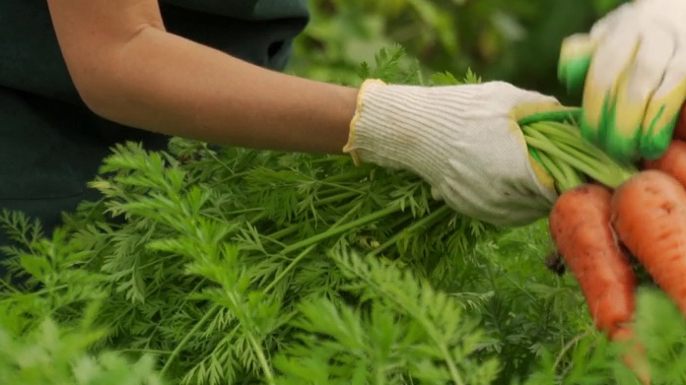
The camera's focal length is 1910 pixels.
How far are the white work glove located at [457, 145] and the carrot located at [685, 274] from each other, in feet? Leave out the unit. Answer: 0.7
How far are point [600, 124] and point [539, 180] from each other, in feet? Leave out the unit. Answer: 0.2
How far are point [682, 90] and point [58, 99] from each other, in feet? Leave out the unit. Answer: 2.0
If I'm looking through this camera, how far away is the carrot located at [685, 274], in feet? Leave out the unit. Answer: 4.8
